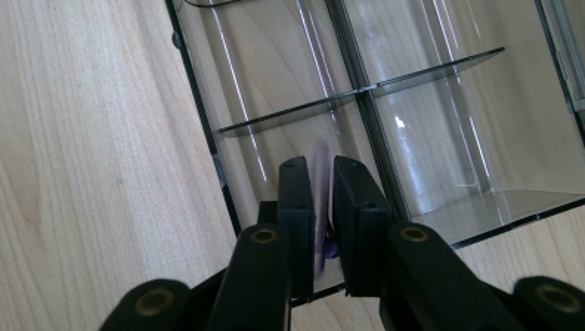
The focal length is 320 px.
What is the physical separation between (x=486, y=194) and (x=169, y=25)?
16.9 centimetres

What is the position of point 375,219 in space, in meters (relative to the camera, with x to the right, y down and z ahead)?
(0.019, 0.012, 0.073)

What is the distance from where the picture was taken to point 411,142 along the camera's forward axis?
152 mm

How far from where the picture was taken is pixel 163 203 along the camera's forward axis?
14.2 centimetres

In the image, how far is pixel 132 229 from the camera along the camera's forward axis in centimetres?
14.0

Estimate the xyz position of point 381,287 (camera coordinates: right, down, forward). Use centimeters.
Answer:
(2.1, 2.9, 7.5)

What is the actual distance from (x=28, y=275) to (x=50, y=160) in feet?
0.162

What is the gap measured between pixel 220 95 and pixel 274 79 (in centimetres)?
2.5

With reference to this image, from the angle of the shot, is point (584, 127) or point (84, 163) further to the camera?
point (84, 163)

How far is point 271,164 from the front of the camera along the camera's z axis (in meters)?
0.146

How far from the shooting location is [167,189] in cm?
14.2

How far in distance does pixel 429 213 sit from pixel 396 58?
2.97 inches

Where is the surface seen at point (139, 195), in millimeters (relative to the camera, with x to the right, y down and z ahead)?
(-67, 13, 141)

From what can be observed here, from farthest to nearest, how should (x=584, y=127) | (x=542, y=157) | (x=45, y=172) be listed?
(x=542, y=157)
(x=45, y=172)
(x=584, y=127)

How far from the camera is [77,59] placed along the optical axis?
0.139 metres

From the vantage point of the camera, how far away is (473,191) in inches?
6.11

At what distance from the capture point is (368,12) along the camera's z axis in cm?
15.1

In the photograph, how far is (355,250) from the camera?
7.5cm

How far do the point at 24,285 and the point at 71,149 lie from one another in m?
0.060

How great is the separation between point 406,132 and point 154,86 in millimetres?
118

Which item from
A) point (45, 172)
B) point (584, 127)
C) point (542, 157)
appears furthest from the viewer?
point (542, 157)

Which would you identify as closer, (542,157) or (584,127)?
(584,127)
